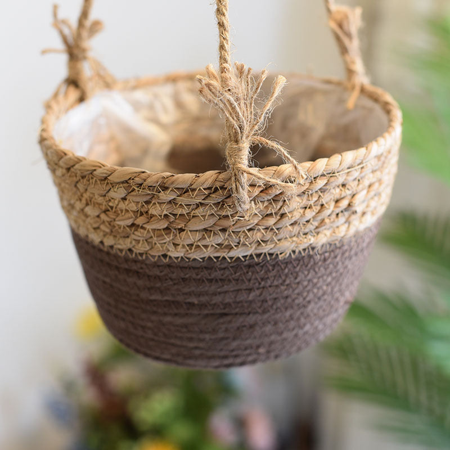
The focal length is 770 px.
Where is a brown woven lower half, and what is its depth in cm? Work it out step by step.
Location: (223, 302)
Edge pixels: (99, 307), (354, 296)
Span in pixels = √((354 − 99)² + (307 − 296)²) = 255 px
Real span ≈ 15.1 cm
Distance = focal length × real span / span in pixels = 770 × 15.1 / 255 = 45.6 cm
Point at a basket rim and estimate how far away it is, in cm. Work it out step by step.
Location: (224, 175)
Edge pixels: (39, 141), (399, 135)
Span in pixels = √((399 − 39)² + (141 − 135)²) = 360 px
Real span ≈ 20.0 cm
Distance = focal length × real span / span in pixels = 770 × 20.0 / 360 = 42.8 cm
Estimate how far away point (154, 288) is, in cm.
44.4
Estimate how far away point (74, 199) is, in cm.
44.5
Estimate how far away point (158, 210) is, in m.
0.413
